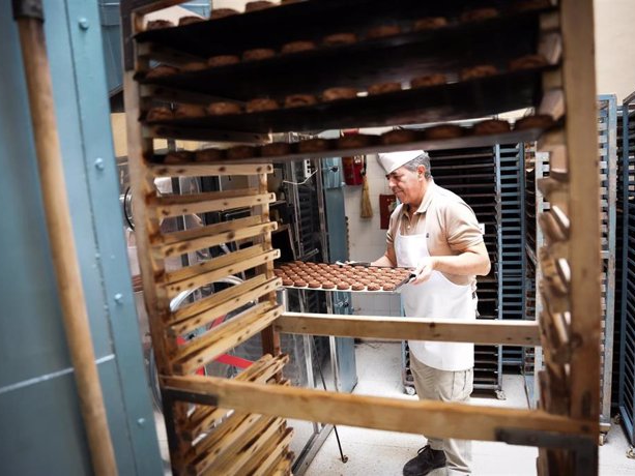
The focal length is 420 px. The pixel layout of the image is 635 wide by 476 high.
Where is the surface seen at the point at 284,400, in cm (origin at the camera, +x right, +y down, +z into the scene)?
(-8, 41, 106)

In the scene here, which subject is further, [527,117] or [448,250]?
[448,250]

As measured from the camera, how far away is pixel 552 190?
1.09 metres

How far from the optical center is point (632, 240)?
2963 mm

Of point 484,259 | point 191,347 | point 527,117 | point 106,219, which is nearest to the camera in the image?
point 527,117

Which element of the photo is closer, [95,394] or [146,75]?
[95,394]

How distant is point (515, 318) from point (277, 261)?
2303mm

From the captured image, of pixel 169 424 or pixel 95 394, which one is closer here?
pixel 95 394

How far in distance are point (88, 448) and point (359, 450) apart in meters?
2.63

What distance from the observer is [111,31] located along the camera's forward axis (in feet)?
7.34

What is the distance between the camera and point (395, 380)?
419 cm

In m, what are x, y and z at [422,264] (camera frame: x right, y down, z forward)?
(0.61, 0.15, 2.43)

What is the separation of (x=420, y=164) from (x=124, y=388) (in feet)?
7.01

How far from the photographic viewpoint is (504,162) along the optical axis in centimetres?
393

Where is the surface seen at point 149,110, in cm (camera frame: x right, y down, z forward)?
(-47, -36, 119)

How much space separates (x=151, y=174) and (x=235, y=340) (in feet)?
2.01

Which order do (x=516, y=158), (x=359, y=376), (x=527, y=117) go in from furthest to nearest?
(x=359, y=376), (x=516, y=158), (x=527, y=117)

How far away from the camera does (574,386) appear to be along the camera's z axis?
0.89m

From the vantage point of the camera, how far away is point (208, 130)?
4.85 feet

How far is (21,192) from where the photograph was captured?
3.13 ft

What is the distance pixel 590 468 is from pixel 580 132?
2.36 feet

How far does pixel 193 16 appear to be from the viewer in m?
1.14

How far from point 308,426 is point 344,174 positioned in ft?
9.19
